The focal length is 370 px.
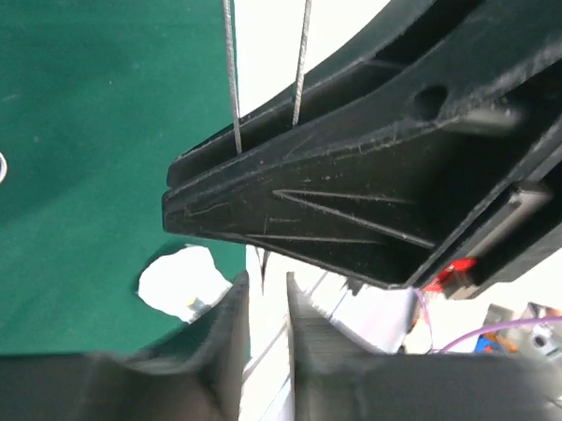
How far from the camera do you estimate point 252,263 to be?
329mm

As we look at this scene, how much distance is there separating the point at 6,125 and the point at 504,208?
0.187 metres

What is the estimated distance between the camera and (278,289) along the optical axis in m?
0.381

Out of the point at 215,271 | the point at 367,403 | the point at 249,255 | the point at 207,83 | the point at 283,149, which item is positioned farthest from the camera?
the point at 249,255

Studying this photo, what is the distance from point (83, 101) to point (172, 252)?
109 mm

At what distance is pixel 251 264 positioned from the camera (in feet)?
1.076

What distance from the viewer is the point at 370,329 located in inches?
27.78

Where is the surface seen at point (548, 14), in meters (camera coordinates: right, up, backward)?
(0.044, 0.032, -0.059)

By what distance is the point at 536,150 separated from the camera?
74 mm

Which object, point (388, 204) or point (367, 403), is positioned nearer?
point (367, 403)

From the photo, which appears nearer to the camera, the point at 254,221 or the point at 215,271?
the point at 254,221

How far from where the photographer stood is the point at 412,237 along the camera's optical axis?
0.335 ft

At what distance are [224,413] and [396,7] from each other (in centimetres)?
10.4

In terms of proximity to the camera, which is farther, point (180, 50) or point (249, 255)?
point (249, 255)

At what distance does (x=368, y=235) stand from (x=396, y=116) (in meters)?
0.051

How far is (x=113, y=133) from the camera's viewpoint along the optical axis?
19.4 cm

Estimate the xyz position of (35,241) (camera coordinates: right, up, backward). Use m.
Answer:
(-0.118, -0.015, -0.176)

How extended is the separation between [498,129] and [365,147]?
2.8 centimetres

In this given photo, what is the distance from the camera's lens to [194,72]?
0.224m

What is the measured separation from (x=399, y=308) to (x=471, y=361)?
2.981 ft

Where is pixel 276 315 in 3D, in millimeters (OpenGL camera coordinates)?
(-5, -114, -391)

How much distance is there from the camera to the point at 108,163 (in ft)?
0.641

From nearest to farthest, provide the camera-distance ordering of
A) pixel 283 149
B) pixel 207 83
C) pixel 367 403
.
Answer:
1. pixel 367 403
2. pixel 283 149
3. pixel 207 83
